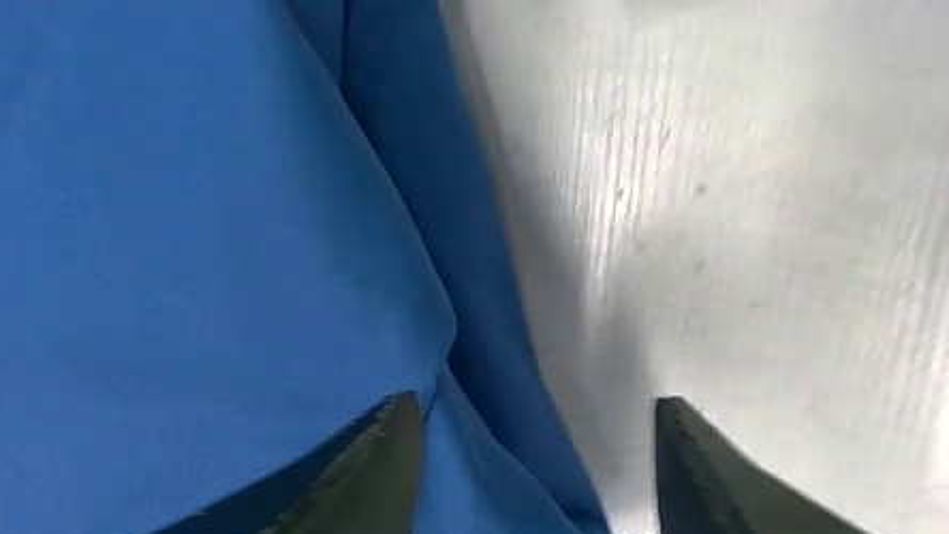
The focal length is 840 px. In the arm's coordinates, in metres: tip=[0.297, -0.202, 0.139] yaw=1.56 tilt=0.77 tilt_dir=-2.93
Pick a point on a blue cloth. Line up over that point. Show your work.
Blue cloth: at (195, 223)
Spot straight below the gripper: (639, 318)
Gap right in the image ≈ -0.106 m
Gap up in the image ≈ 0.031 m
Image right, in the arm's axes = (cos(yaw), sin(yaw)) = (cos(1.56), sin(1.56)) = (0.011, 1.000)
Image up, in the arm's axes = (-sin(yaw), cos(yaw)) = (-1.000, 0.011)
Move = gap right × image right + gap up × image up = -0.106 × (0.011, 1.000) + 0.031 × (-1.000, 0.011) = (-0.032, -0.106) m
New position = tip + move = (0.297, -0.202) + (-0.032, -0.106) = (0.265, -0.308) m
Length of the move = √((-0.032)² + (-0.106)²) = 0.111 m
Lined up before moving (within 0.02 m)? 0.111 ≥ 0.02, so no
